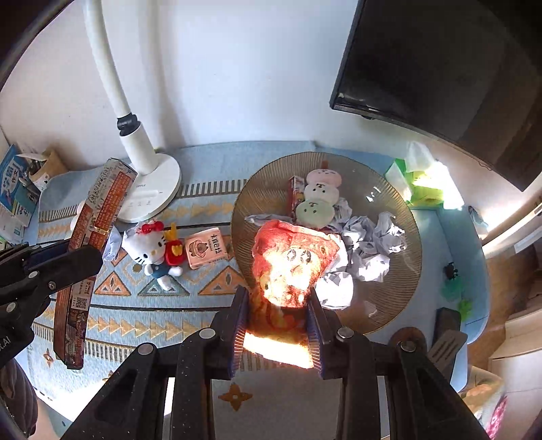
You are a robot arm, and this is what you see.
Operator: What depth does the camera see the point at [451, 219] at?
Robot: Roughly 35.3 centimetres
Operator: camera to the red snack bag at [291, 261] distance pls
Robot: Roughly 11.1 centimetres
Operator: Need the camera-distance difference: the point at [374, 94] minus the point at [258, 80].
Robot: Roughly -4.5 centimetres
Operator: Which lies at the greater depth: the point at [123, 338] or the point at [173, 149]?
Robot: The point at [173, 149]
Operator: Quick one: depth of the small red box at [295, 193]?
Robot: Roughly 27.7 centimetres
